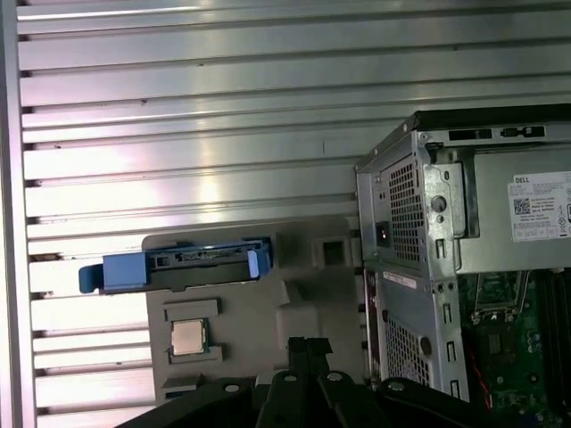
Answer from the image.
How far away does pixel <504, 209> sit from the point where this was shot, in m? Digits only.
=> 0.223
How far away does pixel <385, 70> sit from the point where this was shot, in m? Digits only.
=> 0.391
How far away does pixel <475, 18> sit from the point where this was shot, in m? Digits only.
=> 0.396
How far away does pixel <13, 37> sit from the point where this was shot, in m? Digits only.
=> 0.382
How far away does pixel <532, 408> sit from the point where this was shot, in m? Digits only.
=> 0.358
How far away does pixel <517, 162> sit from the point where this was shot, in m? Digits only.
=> 0.224
